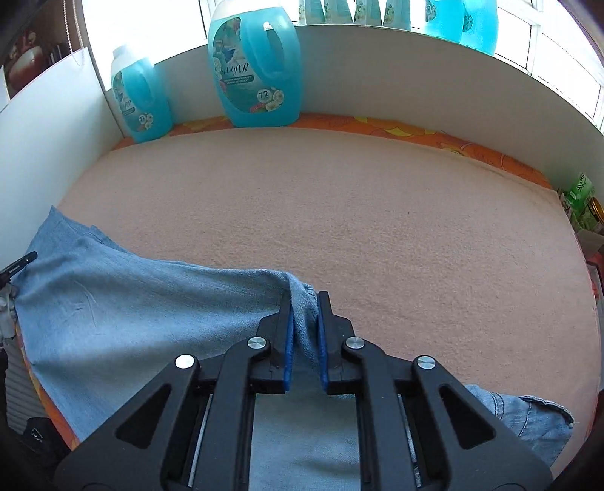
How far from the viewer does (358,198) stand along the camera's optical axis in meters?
0.26

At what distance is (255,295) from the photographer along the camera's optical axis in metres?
0.16

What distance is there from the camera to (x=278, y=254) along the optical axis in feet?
0.72

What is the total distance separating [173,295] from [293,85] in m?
0.36

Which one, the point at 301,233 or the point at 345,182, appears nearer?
the point at 301,233

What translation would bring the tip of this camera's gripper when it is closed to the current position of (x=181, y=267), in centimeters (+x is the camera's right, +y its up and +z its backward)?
(-9.8, 1.5, -3.7)

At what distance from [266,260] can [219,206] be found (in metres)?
0.10

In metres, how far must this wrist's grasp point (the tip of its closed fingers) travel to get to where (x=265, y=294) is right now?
0.04

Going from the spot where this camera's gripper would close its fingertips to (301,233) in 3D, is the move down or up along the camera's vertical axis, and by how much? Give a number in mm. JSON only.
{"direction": "up", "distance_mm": 43}

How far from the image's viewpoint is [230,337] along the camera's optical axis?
0.465 ft

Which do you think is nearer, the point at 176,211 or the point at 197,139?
the point at 176,211

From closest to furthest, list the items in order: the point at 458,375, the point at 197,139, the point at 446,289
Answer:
the point at 458,375, the point at 446,289, the point at 197,139

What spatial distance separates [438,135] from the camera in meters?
0.35

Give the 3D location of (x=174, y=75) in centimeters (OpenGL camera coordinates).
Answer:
(-29.9, 38.2, -37.9)

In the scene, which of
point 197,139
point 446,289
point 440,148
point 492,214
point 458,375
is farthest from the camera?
point 197,139

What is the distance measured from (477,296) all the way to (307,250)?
0.575ft

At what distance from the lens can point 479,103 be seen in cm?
27.7

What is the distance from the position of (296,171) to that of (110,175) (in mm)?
448

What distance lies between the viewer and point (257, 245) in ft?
0.75

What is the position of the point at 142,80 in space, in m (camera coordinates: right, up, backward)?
(-0.369, 0.367, -0.343)

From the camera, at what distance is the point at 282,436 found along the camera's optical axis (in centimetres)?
11.7

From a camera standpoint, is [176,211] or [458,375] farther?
[176,211]

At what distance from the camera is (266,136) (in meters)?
0.36

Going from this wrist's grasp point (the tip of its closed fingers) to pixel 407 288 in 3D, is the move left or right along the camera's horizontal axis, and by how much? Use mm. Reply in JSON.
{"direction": "right", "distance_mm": 90}

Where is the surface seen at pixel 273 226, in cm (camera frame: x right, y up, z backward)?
(-3.2, 1.4, -24.1)

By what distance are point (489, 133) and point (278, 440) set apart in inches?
21.58

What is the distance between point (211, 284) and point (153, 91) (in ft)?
1.69
